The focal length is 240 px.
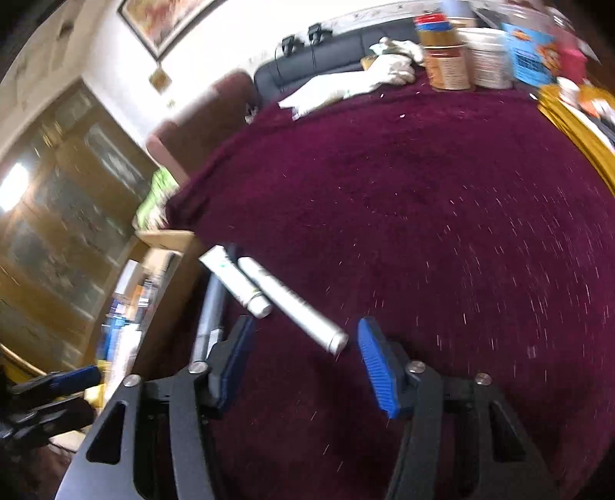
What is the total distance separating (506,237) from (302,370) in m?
0.17

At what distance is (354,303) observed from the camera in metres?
0.15

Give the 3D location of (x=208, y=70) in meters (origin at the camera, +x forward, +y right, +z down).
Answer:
(1.406, -0.839, -1.599)

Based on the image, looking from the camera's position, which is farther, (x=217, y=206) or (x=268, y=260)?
(x=217, y=206)

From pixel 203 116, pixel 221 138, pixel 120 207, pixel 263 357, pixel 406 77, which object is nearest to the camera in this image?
pixel 263 357

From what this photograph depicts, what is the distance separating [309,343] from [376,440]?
7.7 cm

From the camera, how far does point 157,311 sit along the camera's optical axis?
0.19 metres

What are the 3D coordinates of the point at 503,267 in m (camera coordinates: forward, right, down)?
(0.113, 0.127, 0.006)

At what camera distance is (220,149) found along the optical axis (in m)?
0.46

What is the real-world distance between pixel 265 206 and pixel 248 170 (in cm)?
12.5

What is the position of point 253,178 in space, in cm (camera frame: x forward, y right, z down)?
(32.4, -7.7, -11.6)

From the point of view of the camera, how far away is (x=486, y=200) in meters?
0.14

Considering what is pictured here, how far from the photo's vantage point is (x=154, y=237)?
0.916 ft

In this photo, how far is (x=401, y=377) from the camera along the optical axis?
0.07 metres

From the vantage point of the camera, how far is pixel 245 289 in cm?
18.6

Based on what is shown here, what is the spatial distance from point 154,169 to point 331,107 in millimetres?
3245

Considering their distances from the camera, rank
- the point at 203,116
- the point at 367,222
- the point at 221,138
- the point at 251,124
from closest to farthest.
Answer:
1. the point at 367,222
2. the point at 251,124
3. the point at 203,116
4. the point at 221,138

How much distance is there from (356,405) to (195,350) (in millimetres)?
142

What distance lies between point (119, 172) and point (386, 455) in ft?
11.23

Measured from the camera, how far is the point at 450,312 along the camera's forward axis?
0.12 m

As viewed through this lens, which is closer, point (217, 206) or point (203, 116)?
point (217, 206)

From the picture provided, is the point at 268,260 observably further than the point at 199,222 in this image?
No

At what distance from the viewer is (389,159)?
0.22m
